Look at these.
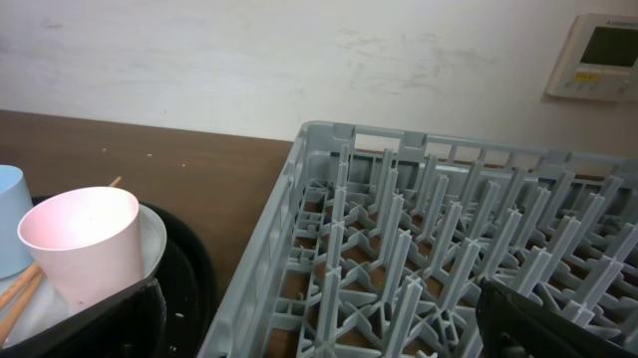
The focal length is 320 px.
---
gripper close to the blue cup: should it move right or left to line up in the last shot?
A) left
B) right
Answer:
A
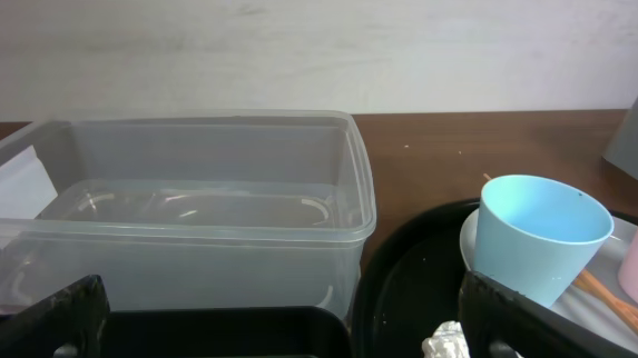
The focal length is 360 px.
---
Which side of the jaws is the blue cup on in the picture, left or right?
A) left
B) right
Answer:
B
